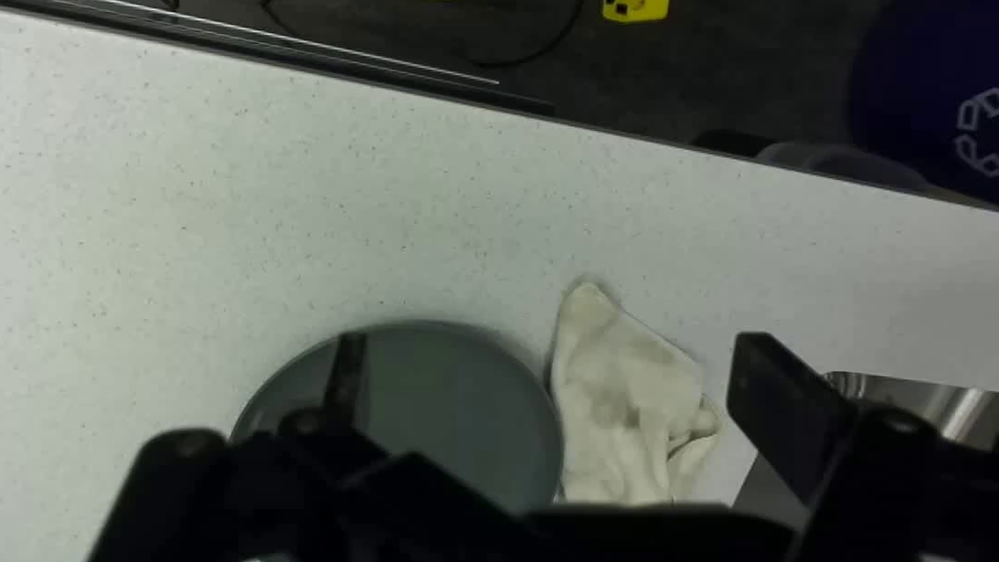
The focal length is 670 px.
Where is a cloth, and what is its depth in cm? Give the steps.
Location: (639, 419)
Endpoints: (554, 400), (700, 384)
Size in pixels = √((700 - 554)² + (400 - 384)²) = 147 px
Real size ≈ 11.1 cm
Distance from the camera = focal length × real size / size in pixels = 670 × 11.1 / 147 = 50.6 cm
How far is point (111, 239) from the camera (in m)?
0.438
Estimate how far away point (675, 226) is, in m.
0.487
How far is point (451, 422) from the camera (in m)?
0.522
